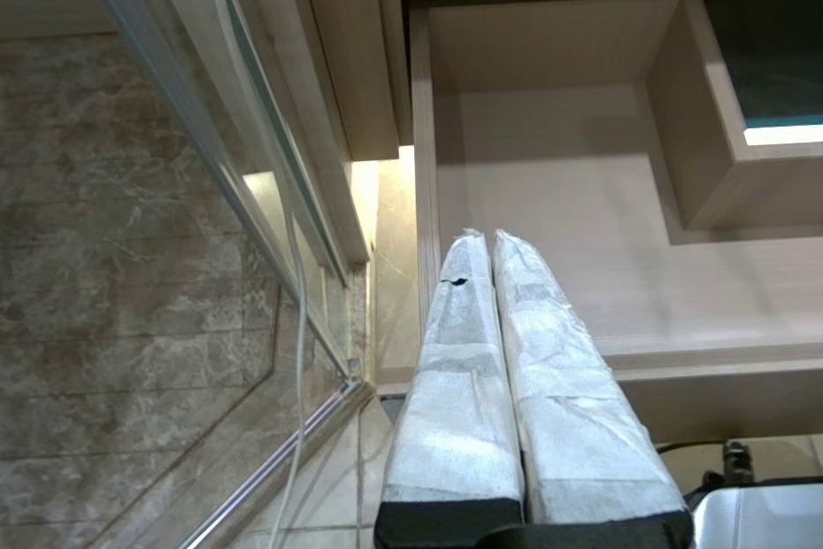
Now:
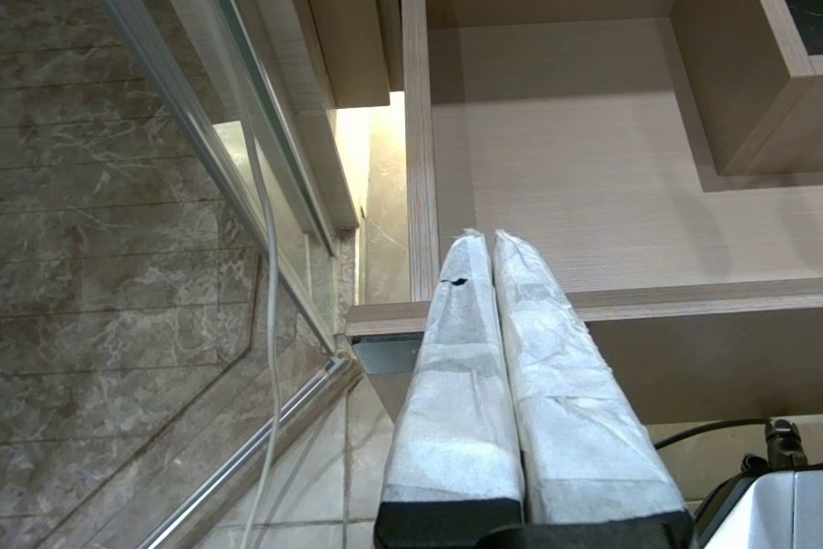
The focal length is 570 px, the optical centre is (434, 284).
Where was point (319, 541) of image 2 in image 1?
[335, 544]
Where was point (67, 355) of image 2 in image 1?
[108, 376]
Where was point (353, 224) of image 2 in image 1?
[364, 258]
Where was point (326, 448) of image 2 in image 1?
[341, 461]
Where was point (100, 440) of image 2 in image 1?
[139, 454]
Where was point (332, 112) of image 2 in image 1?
[347, 165]
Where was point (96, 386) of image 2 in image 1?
[134, 405]
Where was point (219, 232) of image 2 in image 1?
[243, 263]
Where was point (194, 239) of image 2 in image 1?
[219, 270]
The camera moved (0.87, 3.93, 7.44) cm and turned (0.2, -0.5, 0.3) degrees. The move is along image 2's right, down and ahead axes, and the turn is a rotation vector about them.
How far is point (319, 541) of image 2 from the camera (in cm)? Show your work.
Match in image 1: (335, 544)
Lens distortion: small
Corrected for the turn = (335, 544) rotated by (-0.2, 0.5, -0.3) degrees = (341, 547)
Shift in x = 341 - 319 = 22 px
Pixels from centre = 341 - 434 = -93 px
Depth = (focal length * move right - pixels from centre * move ahead) / shift = (570 * 0.87 - (-93) * 7.44) / 22 = (495.9 - (-691.92)) / 22 = 1187.82 / 22 = 54.0 cm
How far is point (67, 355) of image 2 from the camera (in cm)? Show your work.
Match in image 1: (108, 376)
Lens distortion: small
Corrected for the turn = (108, 376) rotated by (-0.2, 0.5, -0.3) degrees = (115, 379)
Shift in x = 115 - 67 = 48 px
Pixels from centre = 115 - 434 = -319 px
Depth = (focal length * move right - pixels from centre * move ahead) / shift = (570 * 0.87 - (-319) * 7.44) / 48 = (495.9 - (-2373.36)) / 48 = 2869.26 / 48 = 59.8 cm
